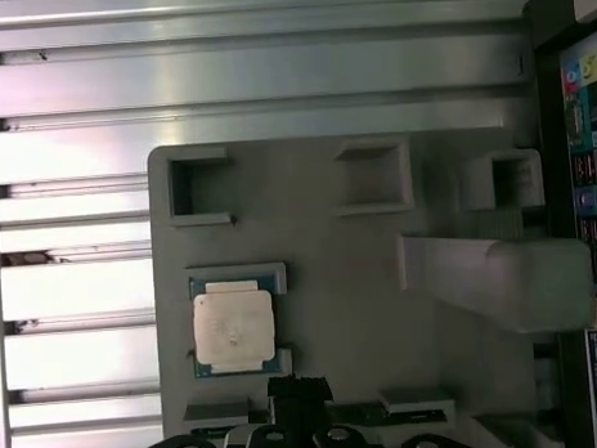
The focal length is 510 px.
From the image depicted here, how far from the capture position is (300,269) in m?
0.295

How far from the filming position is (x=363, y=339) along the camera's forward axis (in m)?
0.299

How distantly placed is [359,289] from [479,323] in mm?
74

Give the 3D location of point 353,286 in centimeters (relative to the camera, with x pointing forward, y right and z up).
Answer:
(29.8, 3.1, -3.6)

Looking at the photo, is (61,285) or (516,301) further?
(61,285)

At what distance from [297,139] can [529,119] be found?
0.143 m

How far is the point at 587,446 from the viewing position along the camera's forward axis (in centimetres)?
30.2

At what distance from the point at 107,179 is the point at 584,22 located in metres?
0.270

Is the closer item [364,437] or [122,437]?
[364,437]

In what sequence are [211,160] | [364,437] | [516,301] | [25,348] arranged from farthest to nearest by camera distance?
1. [25,348]
2. [211,160]
3. [516,301]
4. [364,437]

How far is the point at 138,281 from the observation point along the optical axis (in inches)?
11.54

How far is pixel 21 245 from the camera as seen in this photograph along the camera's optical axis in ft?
0.945

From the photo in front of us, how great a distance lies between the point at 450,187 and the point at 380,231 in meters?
0.050

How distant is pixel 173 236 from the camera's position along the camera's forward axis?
289 millimetres

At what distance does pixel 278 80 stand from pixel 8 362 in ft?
0.749

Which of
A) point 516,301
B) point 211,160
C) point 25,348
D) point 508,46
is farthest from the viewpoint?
point 508,46

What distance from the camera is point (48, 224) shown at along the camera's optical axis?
29.0cm

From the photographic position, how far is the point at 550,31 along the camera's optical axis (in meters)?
0.280

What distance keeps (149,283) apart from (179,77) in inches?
4.83

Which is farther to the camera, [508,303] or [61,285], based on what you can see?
[61,285]

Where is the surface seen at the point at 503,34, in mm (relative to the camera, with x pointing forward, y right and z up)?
(314, 126, 117)

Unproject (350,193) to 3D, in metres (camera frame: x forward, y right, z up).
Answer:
(0.298, 0.030, 0.018)

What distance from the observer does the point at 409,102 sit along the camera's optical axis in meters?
0.309
